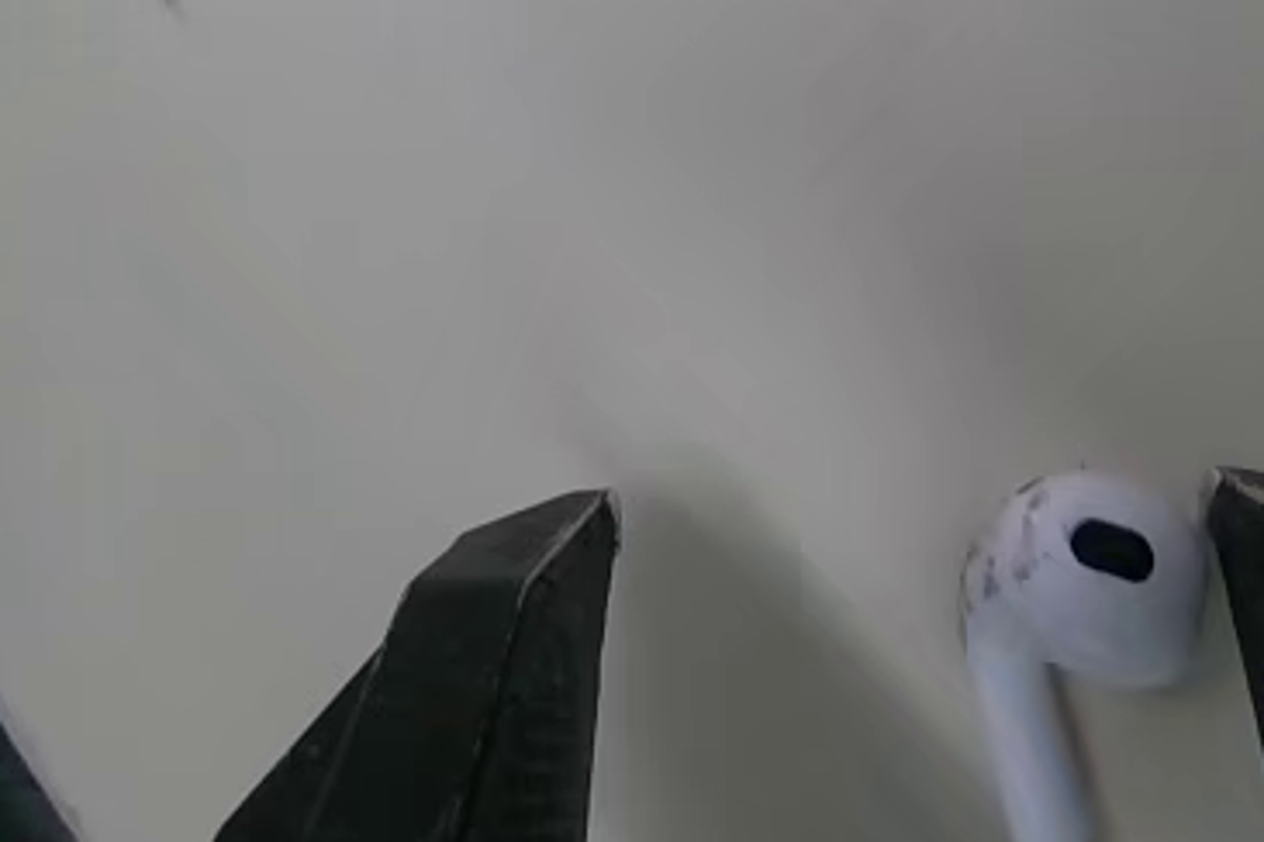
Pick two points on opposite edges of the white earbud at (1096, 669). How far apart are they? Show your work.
True size ≈ 1.6 cm
Endpoints: (972, 669), (1189, 669)
Apparent size = 1189 - 972 = 217 px
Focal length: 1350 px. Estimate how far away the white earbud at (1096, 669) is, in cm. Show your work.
Distance from the camera = focal length * true size / apparent size = 1350 * 1.6 / 217 = 10.0 cm
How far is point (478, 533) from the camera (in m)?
0.09
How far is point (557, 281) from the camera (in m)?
0.11
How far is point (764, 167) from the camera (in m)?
0.11
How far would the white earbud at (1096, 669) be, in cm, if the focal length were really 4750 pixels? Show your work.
Distance from the camera = focal length * true size / apparent size = 4750 * 1.6 / 217 = 35.0 cm
